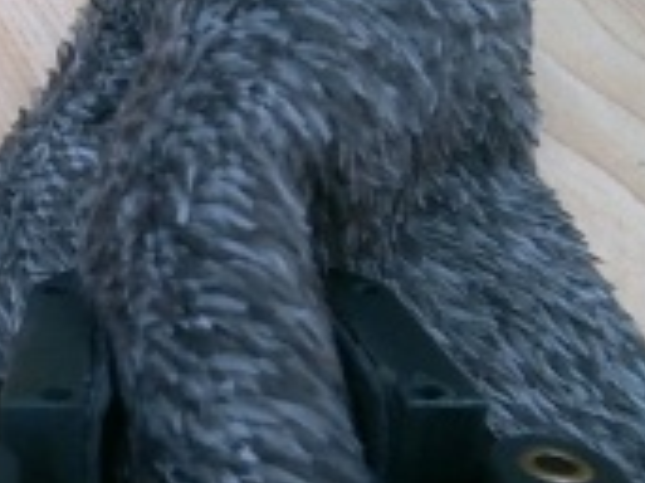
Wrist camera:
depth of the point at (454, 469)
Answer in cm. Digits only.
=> 7.7
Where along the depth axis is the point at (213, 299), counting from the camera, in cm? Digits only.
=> 7.7
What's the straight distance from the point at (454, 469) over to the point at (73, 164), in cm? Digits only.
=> 6.5
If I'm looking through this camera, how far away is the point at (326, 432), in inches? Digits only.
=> 2.9
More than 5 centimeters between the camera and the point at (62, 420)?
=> Yes
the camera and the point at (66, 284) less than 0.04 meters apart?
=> No
